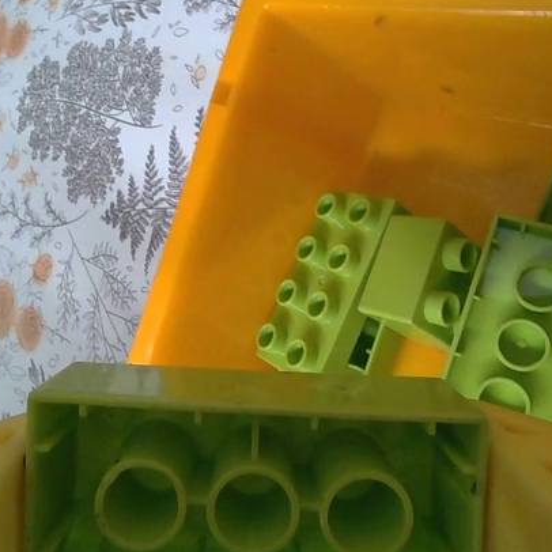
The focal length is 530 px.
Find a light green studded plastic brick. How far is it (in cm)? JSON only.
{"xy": [166, 461], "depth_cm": 7.4}
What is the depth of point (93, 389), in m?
0.076
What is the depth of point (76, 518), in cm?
8.0
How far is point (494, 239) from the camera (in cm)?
14.2
